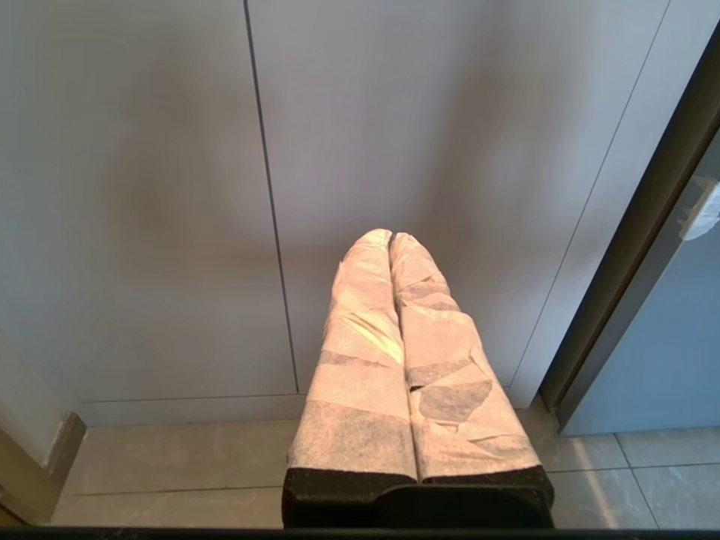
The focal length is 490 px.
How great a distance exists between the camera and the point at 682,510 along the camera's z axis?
101.2 centimetres

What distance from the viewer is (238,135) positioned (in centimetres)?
61.2

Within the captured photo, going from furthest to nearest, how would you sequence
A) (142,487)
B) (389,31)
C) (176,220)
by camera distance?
(142,487), (176,220), (389,31)

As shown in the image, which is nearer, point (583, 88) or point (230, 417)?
point (583, 88)

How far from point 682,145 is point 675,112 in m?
0.046

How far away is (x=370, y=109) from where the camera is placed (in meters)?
0.606

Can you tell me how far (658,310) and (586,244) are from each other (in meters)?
0.155

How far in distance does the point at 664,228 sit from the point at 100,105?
76.8 cm

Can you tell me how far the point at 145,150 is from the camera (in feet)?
2.013

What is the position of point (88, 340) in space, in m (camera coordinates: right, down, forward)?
(-0.483, 0.123, 0.853)

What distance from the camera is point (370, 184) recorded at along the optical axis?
68.3cm

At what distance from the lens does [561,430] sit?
3.516ft

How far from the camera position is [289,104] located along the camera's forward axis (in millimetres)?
592

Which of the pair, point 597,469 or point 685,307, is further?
point 597,469

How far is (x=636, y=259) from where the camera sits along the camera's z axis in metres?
0.794

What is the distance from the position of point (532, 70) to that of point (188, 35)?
38.9cm

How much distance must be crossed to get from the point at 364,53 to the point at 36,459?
0.924 metres

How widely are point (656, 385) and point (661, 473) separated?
24.2 cm

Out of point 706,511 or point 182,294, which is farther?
point 706,511

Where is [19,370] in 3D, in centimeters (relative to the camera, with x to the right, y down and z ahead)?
(-60.9, 18.0, 85.6)

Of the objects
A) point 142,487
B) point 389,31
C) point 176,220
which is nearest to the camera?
point 389,31

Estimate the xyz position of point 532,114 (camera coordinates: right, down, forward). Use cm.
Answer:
(21.3, -19.5, 62.8)

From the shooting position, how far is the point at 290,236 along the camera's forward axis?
73.5 cm
